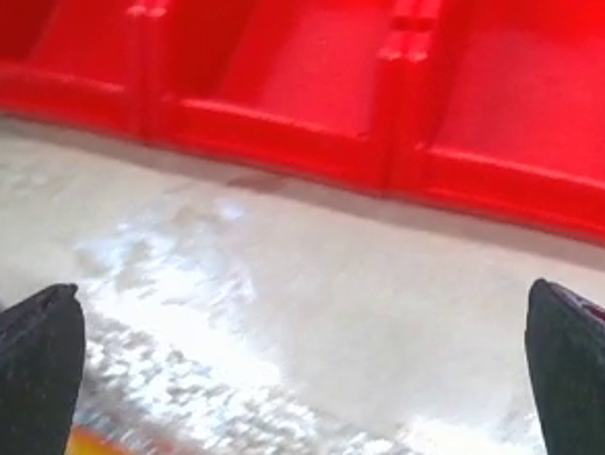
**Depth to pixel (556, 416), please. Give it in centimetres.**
13.0 cm

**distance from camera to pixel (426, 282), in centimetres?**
37.6 cm

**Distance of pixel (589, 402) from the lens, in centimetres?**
11.5 cm

